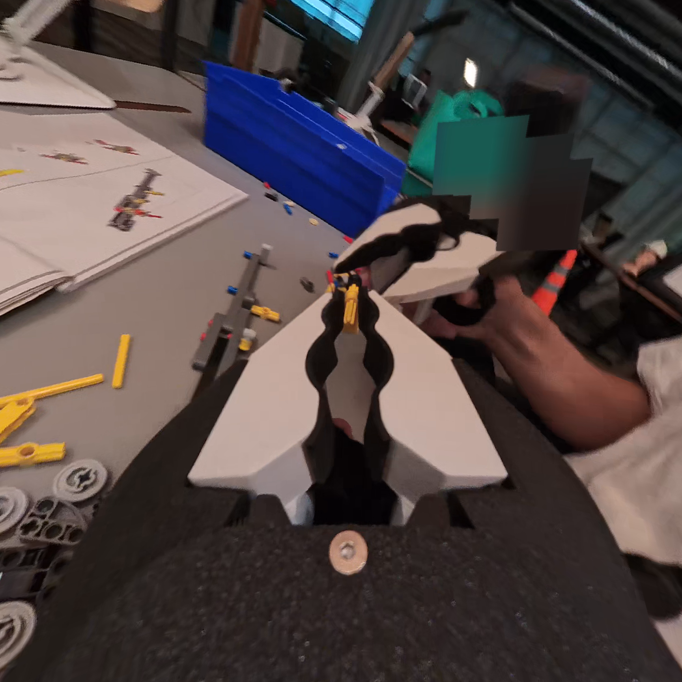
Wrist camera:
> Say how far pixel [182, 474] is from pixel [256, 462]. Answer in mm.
15 mm
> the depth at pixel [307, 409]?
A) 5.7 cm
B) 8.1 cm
B
